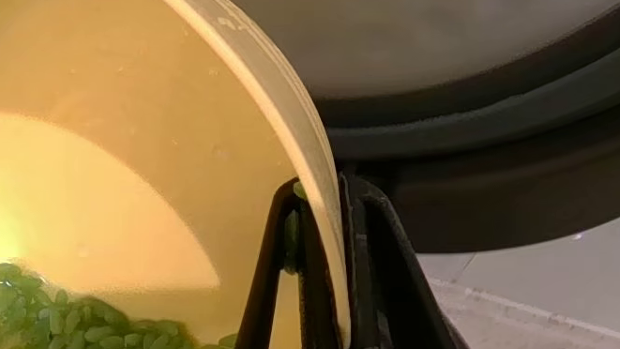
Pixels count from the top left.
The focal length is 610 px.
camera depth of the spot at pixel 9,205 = 0.189 m
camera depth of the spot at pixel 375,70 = 0.283 m
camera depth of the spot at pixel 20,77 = 0.174 m
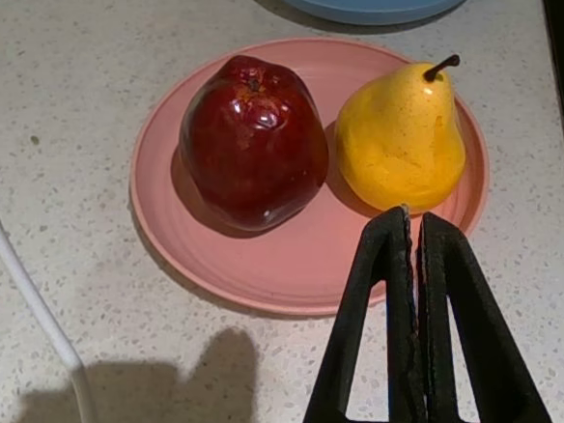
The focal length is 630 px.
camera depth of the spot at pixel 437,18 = 0.469 m
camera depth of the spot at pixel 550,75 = 0.431 m
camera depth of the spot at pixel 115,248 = 0.356 m
